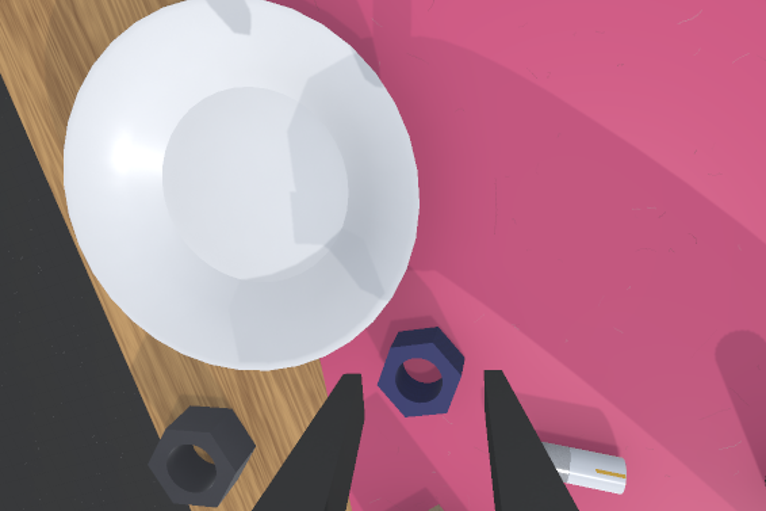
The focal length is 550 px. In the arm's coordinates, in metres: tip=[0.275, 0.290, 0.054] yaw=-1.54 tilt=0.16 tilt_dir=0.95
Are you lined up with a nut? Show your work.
Nut: at (417, 391)
Going straight down, the gripper lands at: (452, 302)
Offset right in the picture ≈ -0.016 m
Offset up in the picture ≈ -0.039 m
Picture right, in the arm's axes = (cos(yaw), sin(yaw)) = (cos(-1.54), sin(-1.54)) = (0.031, -1.000)
Picture up, in the arm's axes = (-sin(yaw), cos(yaw)) = (1.000, 0.031)
Move = offset right * picture right + offset up * picture up = -0.016 * (0.031, -1.000) + (-0.039) * (1.000, 0.031) = (-0.039, 0.015) m
New position = tip + move = (0.275, 0.290) + (-0.039, 0.015) = (0.236, 0.305) m
Distance to move = sqrt((-0.039)^2 + 0.015^2) = 0.042 m
Lined up (within 0.02 m)? 0.042 >= 0.02, so no
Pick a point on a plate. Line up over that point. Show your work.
Plate: at (241, 183)
Going straight down, the gripper lands at: (452, 302)
Offset right in the picture ≈ -0.091 m
Offset up in the picture ≈ 0.056 m
Picture right, in the arm's axes = (cos(yaw), sin(yaw)) = (cos(-1.54), sin(-1.54)) = (0.031, -1.000)
Picture up, in the arm's axes = (-sin(yaw), cos(yaw)) = (1.000, 0.031)
Move = offset right * picture right + offset up * picture up = -0.091 * (0.031, -1.000) + 0.056 * (1.000, 0.031) = (0.053, 0.093) m
New position = tip + move = (0.275, 0.290) + (0.053, 0.093) = (0.328, 0.383) m
Distance to move = sqrt(0.053^2 + 0.093^2) = 0.107 m
Lined up before moving (within 0.02 m)? 0.107 >= 0.02, so no
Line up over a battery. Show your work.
Battery: at (589, 468)
Going straight down, the gripper lands at: (452, 302)
Offset right in the picture ≈ 0.057 m
Offset up in the picture ≈ -0.068 m
Picture right, in the arm's axes = (cos(yaw), sin(yaw)) = (cos(-1.54), sin(-1.54)) = (0.031, -1.000)
Picture up, in the arm's axes = (-sin(yaw), cos(yaw)) = (1.000, 0.031)
Move = offset right * picture right + offset up * picture up = 0.057 * (0.031, -1.000) + (-0.068) * (1.000, 0.031) = (-0.066, -0.059) m
New position = tip + move = (0.275, 0.290) + (-0.066, -0.059) = (0.209, 0.231) m
Distance to move = sqrt((-0.066)^2 + (-0.059)^2) = 0.089 m
Lined up before moving (within 0.02 m)? 0.089 >= 0.02, so no
